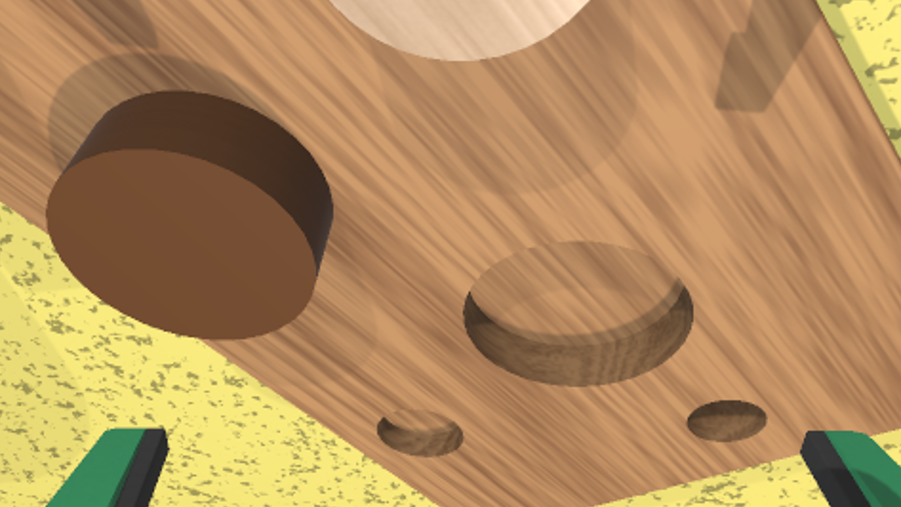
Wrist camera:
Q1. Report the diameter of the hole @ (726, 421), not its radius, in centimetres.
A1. 2

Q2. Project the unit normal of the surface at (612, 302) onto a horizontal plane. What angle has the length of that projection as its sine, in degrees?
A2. 0

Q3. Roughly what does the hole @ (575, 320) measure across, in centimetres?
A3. 5

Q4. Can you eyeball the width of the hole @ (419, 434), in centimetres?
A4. 2

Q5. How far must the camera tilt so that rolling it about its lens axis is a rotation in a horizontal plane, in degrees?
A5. 46

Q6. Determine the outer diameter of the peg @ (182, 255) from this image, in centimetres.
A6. 5

